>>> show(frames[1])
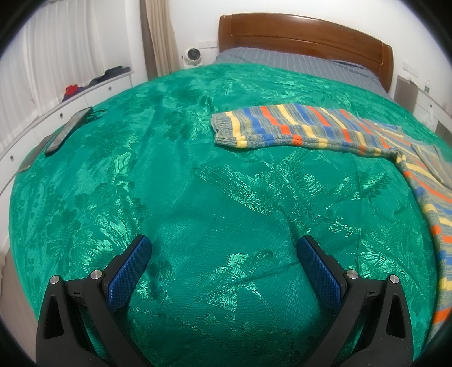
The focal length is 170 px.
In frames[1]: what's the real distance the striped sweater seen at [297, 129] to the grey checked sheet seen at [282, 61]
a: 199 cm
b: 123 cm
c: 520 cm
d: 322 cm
b
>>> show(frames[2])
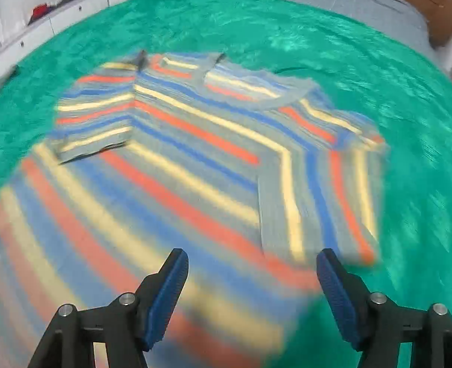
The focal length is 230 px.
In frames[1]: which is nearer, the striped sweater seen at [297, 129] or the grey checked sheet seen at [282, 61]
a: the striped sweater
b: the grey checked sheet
a
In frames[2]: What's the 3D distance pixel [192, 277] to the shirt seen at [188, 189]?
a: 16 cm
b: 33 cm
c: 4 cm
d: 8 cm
d
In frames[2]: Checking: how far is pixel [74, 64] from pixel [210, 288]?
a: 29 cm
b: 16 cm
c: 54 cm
c
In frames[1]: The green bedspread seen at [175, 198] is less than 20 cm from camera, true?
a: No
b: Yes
b
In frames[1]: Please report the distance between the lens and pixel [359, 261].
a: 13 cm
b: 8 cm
b
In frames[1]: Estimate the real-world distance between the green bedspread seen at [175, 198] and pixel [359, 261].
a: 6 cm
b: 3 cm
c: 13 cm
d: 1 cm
c
